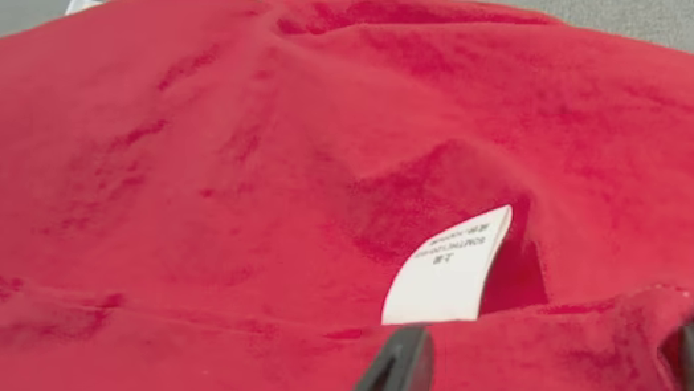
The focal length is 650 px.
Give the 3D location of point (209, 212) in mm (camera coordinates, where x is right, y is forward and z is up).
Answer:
(-42, 228, -6)

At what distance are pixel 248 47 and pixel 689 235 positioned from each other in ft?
0.558

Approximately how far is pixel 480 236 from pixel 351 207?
0.062 metres

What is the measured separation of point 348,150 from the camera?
21.4 centimetres

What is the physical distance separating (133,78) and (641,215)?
0.186 meters

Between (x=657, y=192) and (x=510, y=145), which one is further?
(x=510, y=145)

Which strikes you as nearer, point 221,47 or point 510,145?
point 510,145

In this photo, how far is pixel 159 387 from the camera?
187 millimetres

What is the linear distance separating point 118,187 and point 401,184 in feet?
0.329

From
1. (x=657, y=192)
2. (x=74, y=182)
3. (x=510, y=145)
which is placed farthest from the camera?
(x=74, y=182)

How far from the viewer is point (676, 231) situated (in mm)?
160

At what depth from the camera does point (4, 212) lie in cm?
25.2

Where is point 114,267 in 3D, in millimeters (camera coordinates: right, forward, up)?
(-71, 229, -24)

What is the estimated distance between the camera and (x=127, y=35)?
0.284m

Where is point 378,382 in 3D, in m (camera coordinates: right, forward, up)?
(0.004, 0.093, -0.026)

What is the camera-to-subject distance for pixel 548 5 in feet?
0.979

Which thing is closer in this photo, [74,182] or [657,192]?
[657,192]

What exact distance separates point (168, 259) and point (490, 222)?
0.367 feet

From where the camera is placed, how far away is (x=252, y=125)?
24.0cm

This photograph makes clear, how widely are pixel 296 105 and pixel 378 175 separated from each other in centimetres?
4.8

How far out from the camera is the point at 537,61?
0.217 meters

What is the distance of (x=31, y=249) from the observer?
0.792 ft

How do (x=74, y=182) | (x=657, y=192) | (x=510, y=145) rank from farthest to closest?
(x=74, y=182) → (x=510, y=145) → (x=657, y=192)
